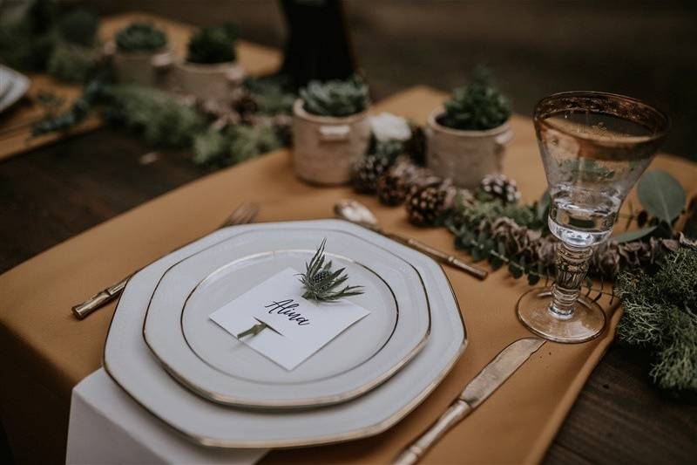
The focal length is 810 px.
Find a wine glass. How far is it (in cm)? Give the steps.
Location: (585, 196)
Edges: (554, 339), (608, 93)
Apparent span = √((608 − 554)² + (339 − 93)²) = 252 px
Physical span ≈ 18.3 cm
Distance = focal length × physical span ÷ apparent span = 810 × 18.3 ÷ 252 = 58.8 cm
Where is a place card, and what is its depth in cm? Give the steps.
Location: (287, 318)
Edges: (210, 315), (363, 317)
Apparent span = √((363 − 210)² + (317 − 315)²) = 153 px
Physical span ≈ 11.0 cm
Distance = focal length × physical span ÷ apparent span = 810 × 11.0 ÷ 153 = 58.2 cm
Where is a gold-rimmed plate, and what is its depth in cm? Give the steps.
Location: (289, 421)
Edges: (106, 372), (459, 356)
Apparent span = √((459 − 106)² + (372 − 356)²) = 353 px
Physical span ≈ 22.8 cm
Distance = focal length × physical span ÷ apparent span = 810 × 22.8 ÷ 353 = 52.3 cm
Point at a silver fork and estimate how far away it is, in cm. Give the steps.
Location: (118, 287)
Edges: (74, 315), (257, 205)
Apparent span = √((257 − 74)² + (315 − 205)²) = 214 px
Physical span ≈ 16.9 cm
Distance = focal length × physical span ÷ apparent span = 810 × 16.9 ÷ 214 = 64.0 cm
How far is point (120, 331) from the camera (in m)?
0.56
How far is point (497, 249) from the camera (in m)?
0.70
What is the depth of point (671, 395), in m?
0.56
